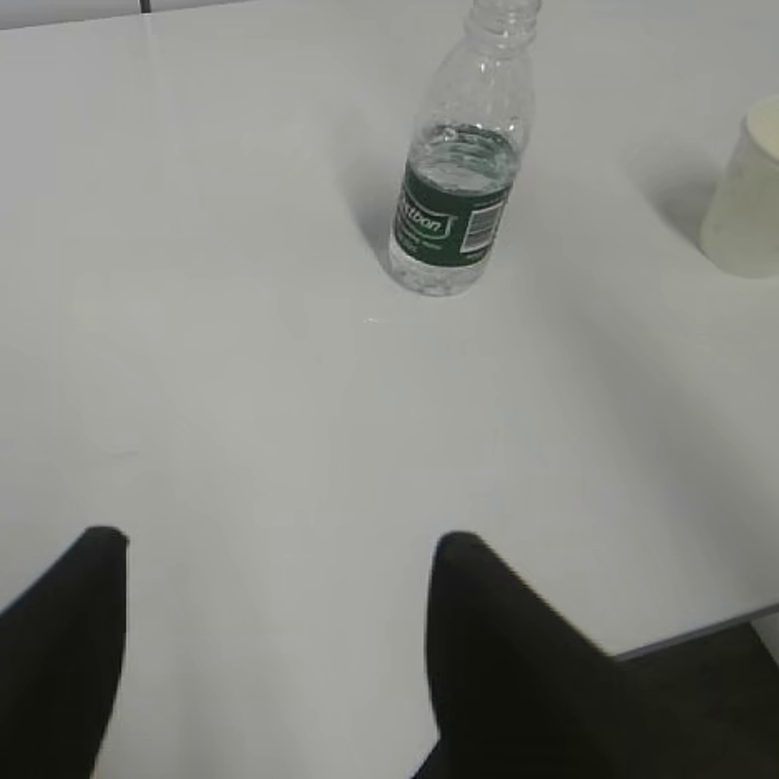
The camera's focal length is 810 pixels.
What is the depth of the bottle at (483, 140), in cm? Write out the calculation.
Real span ≈ 5.3 cm
Opposite edges: (419, 118), (522, 153)
Span in pixels = √((522 - 419)² + (153 - 118)²) = 109 px
Distance = focal length × real span / span in pixels = 810 × 5.3 / 109 = 39.4 cm
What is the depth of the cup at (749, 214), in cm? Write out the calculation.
Real span ≈ 9.9 cm
Opposite edges: (749, 108), (749, 278)
Span in pixels = 278 - 108 = 170 px
Distance = focal length × real span / span in pixels = 810 × 9.9 / 170 = 47.2 cm
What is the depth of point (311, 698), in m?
0.34
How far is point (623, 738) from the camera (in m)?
0.07
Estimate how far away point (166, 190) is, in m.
0.55
